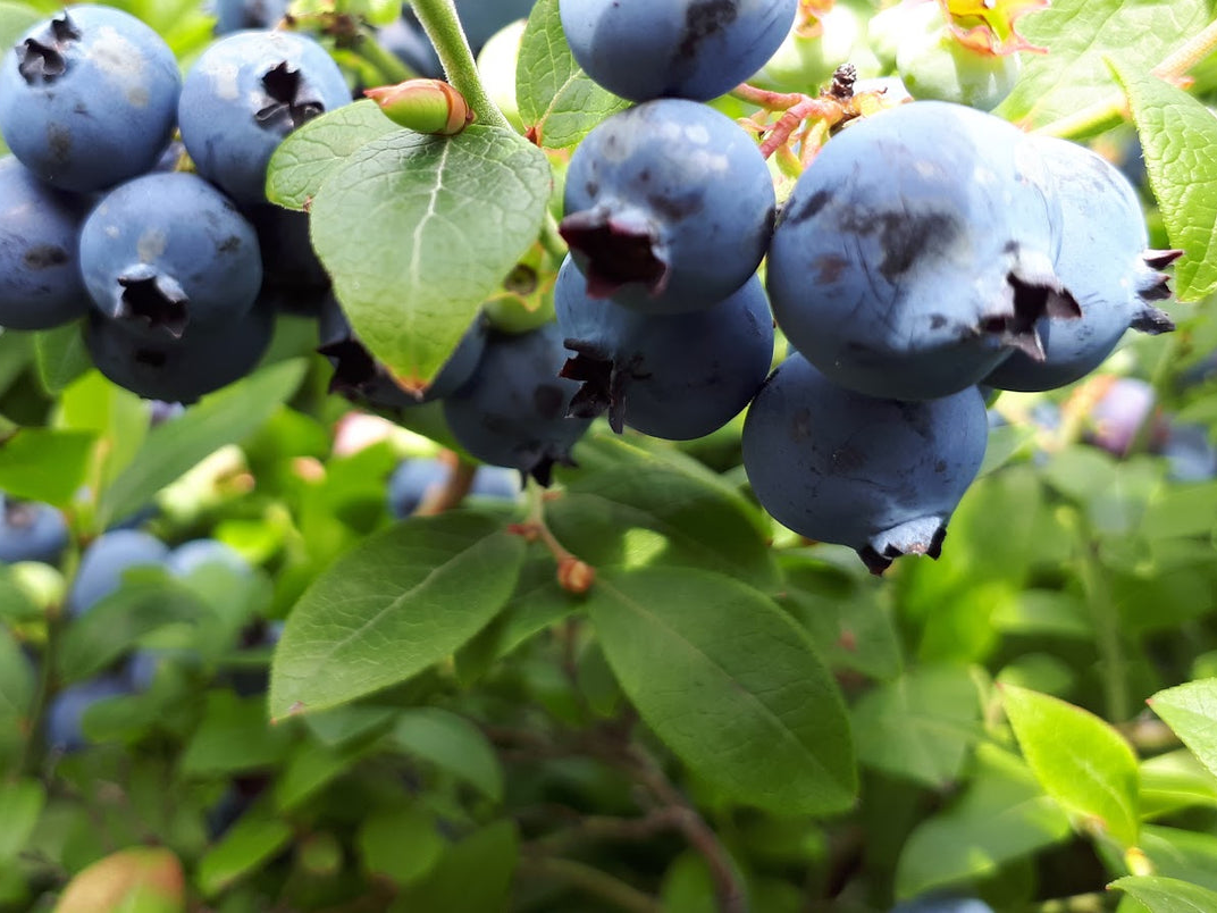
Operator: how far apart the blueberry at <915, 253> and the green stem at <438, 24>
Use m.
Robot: 0.034
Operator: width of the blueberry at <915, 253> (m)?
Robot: 0.018
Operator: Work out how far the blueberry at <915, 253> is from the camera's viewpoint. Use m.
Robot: 0.099
